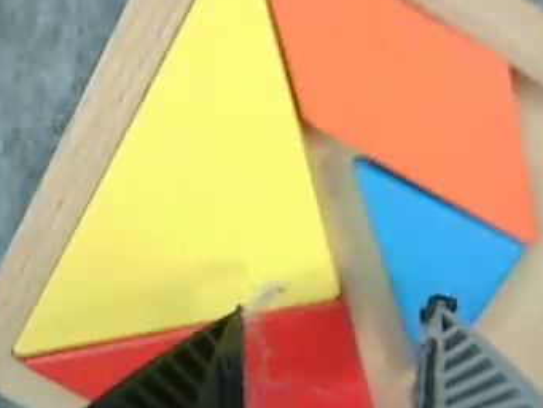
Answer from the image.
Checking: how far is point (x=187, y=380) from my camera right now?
Point (x=187, y=380) sits about 111 millimetres away.
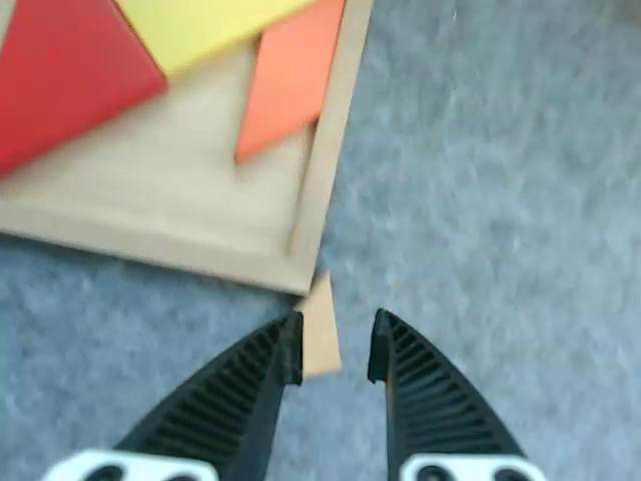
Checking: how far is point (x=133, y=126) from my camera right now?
Point (x=133, y=126) sits about 156 millimetres away.
